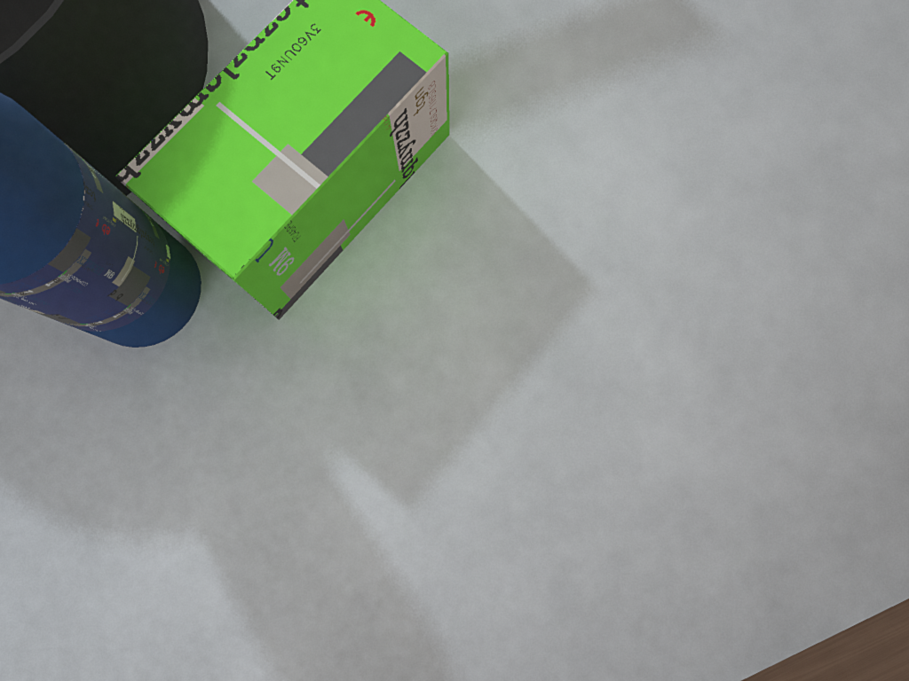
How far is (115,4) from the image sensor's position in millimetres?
283

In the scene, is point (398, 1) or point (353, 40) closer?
point (353, 40)

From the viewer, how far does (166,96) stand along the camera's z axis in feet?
1.118

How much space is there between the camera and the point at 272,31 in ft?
0.986

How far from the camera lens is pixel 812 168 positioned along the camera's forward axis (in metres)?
0.369

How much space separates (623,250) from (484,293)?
0.074 m

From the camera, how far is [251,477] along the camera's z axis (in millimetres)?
338

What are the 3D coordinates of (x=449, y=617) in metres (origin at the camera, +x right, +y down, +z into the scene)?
(-0.002, 0.128, 0.327)

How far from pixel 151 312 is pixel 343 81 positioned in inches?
5.22

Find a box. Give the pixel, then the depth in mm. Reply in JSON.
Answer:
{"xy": [298, 144], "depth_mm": 291}

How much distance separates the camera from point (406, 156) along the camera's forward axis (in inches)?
13.44

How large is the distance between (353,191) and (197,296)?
3.92 inches

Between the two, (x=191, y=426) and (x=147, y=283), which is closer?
(x=147, y=283)

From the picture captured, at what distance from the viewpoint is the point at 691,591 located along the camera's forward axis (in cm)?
32.9

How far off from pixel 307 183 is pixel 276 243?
0.027m

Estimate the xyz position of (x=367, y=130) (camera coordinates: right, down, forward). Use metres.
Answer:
(-0.036, -0.086, 0.292)

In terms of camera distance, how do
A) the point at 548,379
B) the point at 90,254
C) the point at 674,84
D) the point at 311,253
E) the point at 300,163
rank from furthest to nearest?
the point at 674,84, the point at 548,379, the point at 311,253, the point at 300,163, the point at 90,254

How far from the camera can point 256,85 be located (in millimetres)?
296
